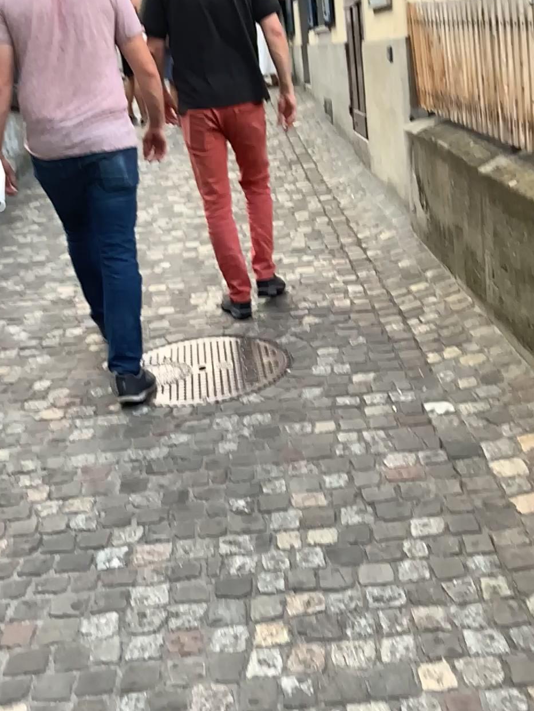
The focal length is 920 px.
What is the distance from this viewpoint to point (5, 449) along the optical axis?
129 inches

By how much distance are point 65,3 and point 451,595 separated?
2360 millimetres

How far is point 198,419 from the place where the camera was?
132 inches

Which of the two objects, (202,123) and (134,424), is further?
(202,123)

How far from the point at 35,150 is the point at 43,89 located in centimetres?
23

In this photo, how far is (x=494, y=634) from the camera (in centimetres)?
213

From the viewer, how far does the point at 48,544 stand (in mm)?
2668

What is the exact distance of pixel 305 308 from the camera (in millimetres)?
4307

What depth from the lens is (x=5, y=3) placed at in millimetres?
3236

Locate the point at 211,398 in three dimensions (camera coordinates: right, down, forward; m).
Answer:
(-0.21, 0.16, 3.51)

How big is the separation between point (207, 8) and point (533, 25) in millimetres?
1448

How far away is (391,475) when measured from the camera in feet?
9.32

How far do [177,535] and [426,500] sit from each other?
731 mm

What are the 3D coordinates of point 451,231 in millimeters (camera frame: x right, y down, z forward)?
(881, -593, 4349)

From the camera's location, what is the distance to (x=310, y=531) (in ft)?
8.53

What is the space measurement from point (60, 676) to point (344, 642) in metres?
0.66

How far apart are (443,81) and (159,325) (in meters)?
1.82

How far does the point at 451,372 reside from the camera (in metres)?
3.48

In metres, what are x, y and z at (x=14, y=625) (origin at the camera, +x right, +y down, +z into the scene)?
(-0.64, 0.68, 2.34)
